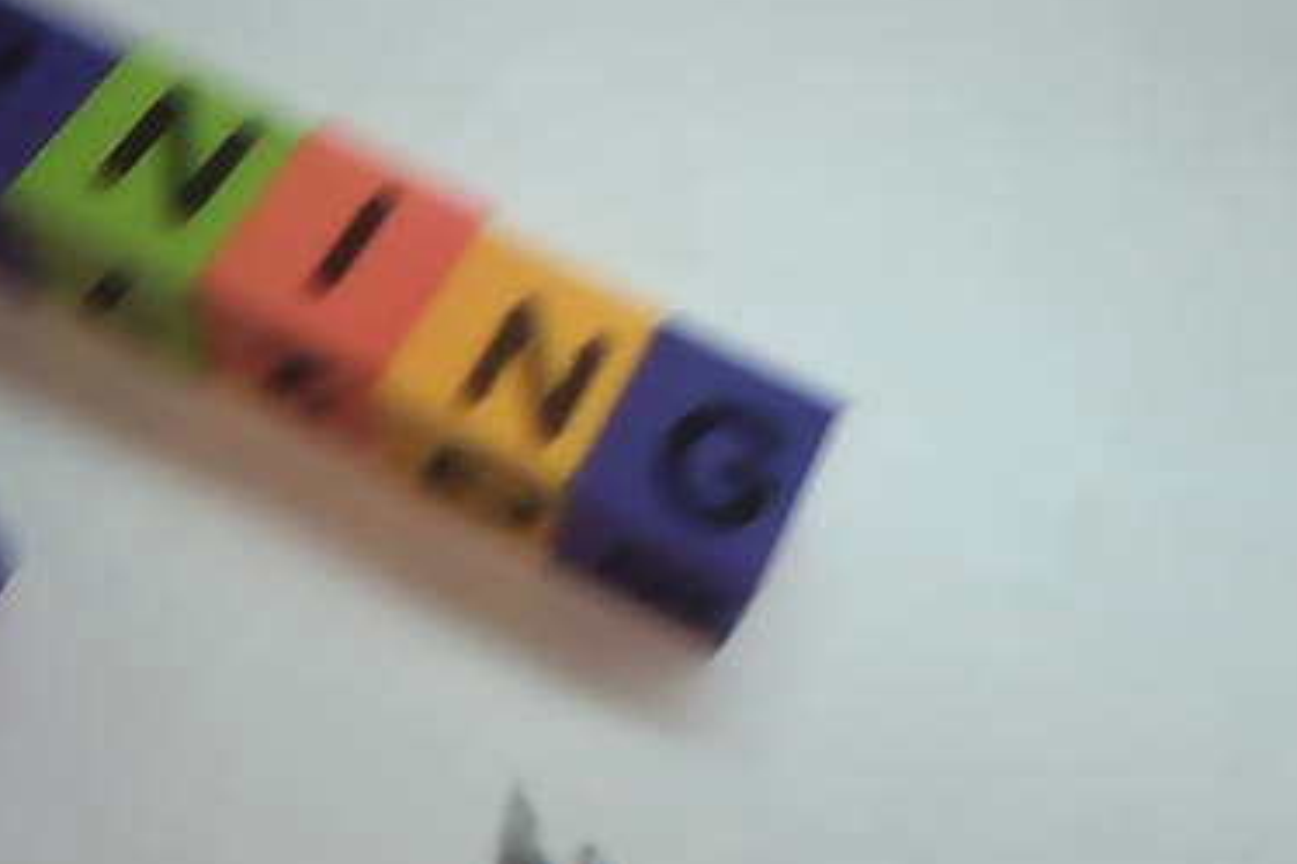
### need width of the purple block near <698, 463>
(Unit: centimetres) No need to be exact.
approx. 5 centimetres

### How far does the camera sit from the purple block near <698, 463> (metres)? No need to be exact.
approx. 0.37 metres

